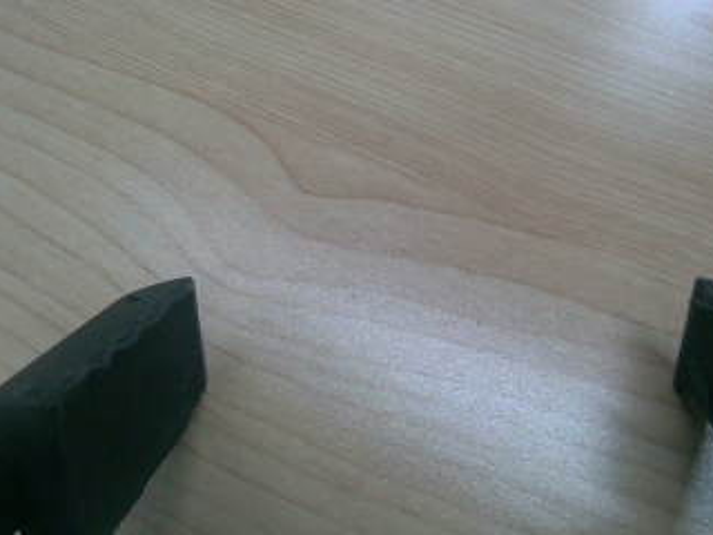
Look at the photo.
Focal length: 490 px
Prompt: Camera-to-pixel <239, 500> range in mm? Answer in JSON.
Response: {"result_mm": 88}

Prompt: Camera-to-pixel <469, 253> range in mm? Answer in JSON.
Response: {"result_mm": 108}

Prompt: Camera-to-pixel <375, 63> range in mm? Answer in JSON.
Response: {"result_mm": 136}

Prompt: Camera-to-pixel <415, 152> range in mm? Answer in JSON.
Response: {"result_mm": 121}

Prompt: Camera-to-pixel <645, 451> range in mm? Answer in JSON.
Response: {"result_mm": 88}

